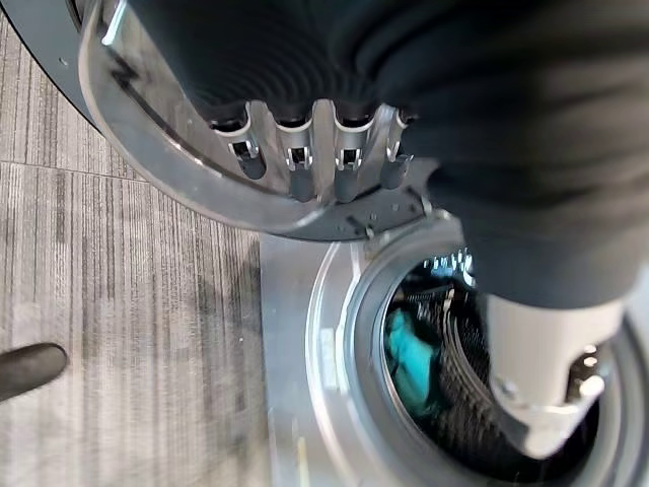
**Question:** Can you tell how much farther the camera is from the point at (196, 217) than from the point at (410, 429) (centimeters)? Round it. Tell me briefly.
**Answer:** Depth difference is 20 centimeters.

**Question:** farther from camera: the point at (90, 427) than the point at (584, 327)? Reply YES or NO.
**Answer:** YES

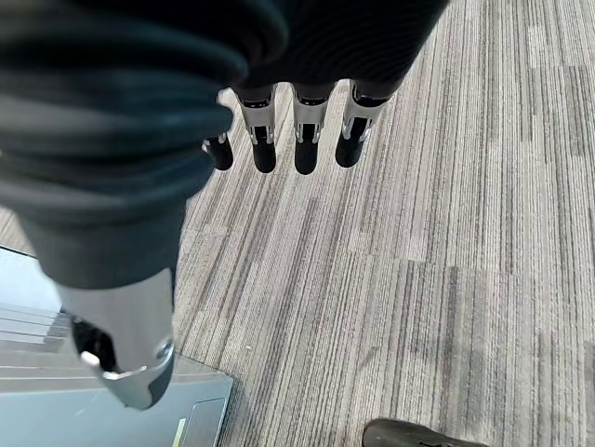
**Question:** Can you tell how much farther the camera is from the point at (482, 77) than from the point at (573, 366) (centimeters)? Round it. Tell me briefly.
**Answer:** Depth difference is 21 centimeters.

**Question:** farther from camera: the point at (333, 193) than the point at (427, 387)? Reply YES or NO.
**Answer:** YES

